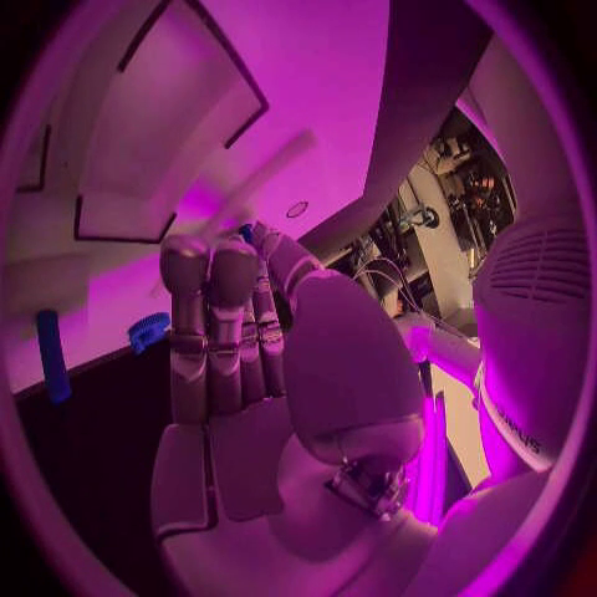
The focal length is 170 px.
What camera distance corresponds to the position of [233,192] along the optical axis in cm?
8.7

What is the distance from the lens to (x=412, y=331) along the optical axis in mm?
430

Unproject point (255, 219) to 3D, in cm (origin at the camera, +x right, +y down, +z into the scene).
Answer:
(-3.1, -5.0, 12.4)

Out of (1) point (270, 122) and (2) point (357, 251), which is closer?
(1) point (270, 122)

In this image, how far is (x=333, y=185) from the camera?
0.494 ft

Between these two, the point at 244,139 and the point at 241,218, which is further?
the point at 241,218

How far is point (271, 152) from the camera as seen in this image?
0.253 ft

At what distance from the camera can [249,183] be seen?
88mm

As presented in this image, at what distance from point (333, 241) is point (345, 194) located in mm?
264

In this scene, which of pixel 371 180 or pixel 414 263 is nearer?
pixel 371 180

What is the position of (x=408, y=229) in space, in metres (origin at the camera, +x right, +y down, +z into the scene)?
(1.083, -0.527, 1.323)

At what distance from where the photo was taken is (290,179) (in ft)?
0.352

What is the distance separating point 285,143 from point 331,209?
0.147 metres

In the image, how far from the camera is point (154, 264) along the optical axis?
0.315 ft

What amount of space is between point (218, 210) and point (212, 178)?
0.079 ft

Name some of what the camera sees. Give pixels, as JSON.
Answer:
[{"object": "blue peg", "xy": [50, 355]}]

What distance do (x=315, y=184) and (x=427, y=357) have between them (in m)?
0.532

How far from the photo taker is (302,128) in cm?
7.2
